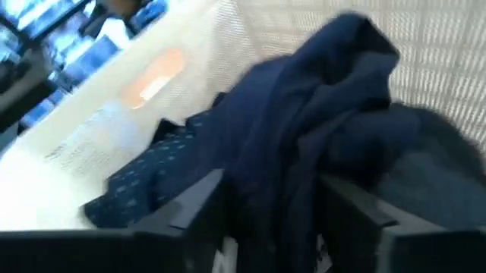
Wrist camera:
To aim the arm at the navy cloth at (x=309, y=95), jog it 0.01 metres right and 0.04 metres up.
